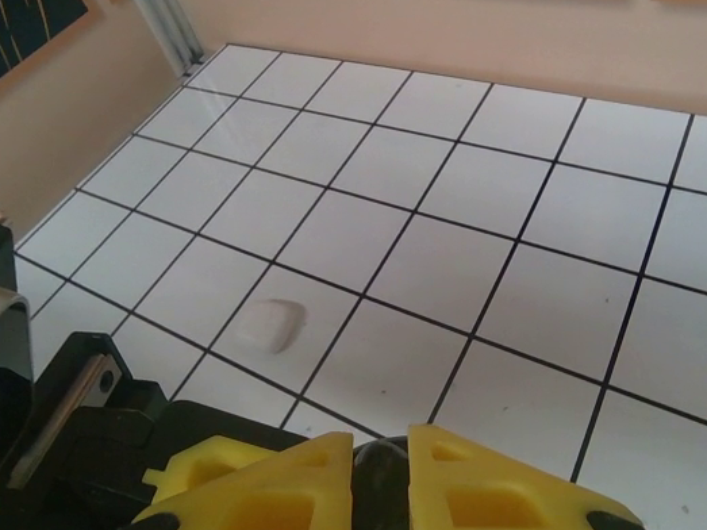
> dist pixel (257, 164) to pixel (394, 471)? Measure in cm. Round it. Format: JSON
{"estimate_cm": 54}
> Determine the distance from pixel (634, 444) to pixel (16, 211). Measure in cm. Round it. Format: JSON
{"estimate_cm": 69}
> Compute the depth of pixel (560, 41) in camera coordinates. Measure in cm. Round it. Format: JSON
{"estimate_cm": 52}
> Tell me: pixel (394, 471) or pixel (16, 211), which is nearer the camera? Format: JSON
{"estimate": "pixel (394, 471)"}
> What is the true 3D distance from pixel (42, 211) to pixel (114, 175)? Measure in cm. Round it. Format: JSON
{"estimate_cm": 9}
